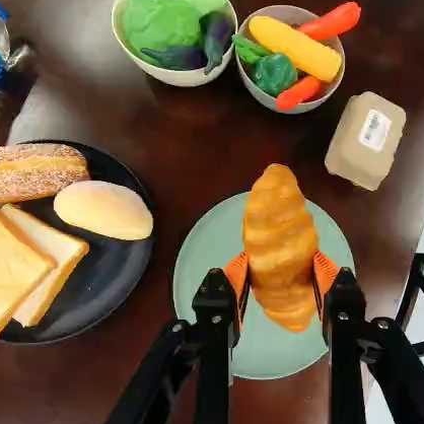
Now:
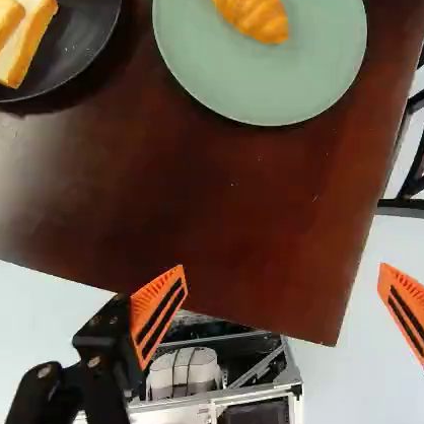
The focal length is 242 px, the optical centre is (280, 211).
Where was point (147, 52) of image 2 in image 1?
[163, 293]
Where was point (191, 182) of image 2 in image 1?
[178, 421]
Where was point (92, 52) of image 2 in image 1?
[113, 297]
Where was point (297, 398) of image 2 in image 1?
out of view
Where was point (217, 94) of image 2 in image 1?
hidden
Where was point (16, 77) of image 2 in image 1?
[37, 316]
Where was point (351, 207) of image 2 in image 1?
out of view
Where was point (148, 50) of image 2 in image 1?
[164, 291]
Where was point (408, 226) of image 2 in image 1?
hidden
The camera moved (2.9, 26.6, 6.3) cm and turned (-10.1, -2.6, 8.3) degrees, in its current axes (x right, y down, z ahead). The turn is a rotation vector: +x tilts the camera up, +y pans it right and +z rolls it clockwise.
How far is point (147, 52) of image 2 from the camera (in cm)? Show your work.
Match in image 1: (163, 293)
Lens distortion: small
With the camera's turn undone = (163, 293) rotated by (10.1, 2.6, -8.3) degrees = (190, 261)
Disparity in y = 261 − 52 = 209 px
Pixels from centre = 261 − 211 = 50 px
Depth = (focal length × move down − pixels from centre × move ahead) ÷ disparity = (242 × 26.6 − 50 × 6.3) ÷ 209 = (6437.2 − 315) ÷ 209 = 6122.2 ÷ 209 = 29.3 cm
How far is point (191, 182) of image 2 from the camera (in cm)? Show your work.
Match in image 1: (178, 421)
Lens distortion: small
With the camera's turn undone = (178, 421) rotated by (10.1, 2.6, -8.3) degrees = (226, 363)
Disparity in y = 363 − 182 = 181 px
Pixels from centre = 363 − 211 = 152 px
Depth = (focal length × move down − pixels from centre × move ahead) ÷ disparity = (242 × 26.6 − 152 × 6.3) ÷ 181 = (6437.2 − 957.6) ÷ 181 = 5479.6 ÷ 181 = 30.3 cm
